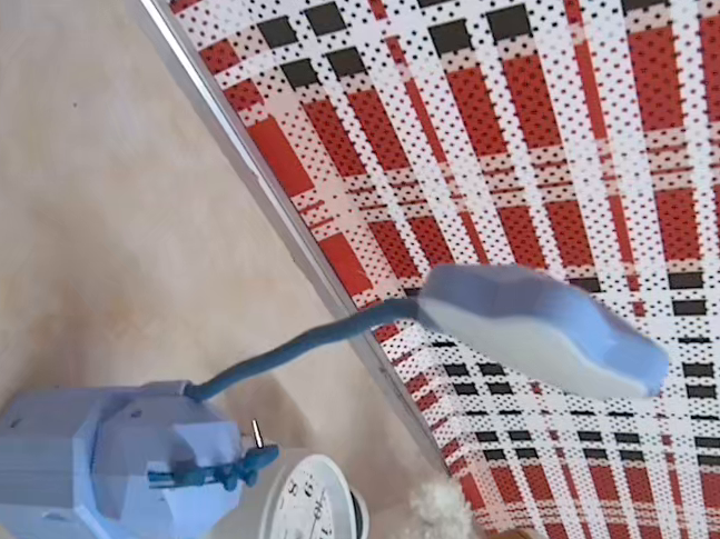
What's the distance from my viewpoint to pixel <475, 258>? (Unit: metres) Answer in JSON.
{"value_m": 0.588}
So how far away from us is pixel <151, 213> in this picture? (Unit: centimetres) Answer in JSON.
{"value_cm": 38.3}
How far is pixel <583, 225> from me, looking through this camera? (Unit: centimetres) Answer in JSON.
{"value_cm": 53.6}
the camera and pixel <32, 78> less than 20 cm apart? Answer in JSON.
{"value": false}
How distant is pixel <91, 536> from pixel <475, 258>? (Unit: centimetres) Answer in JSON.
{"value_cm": 38.8}
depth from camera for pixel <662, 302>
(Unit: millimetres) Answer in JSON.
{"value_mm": 579}
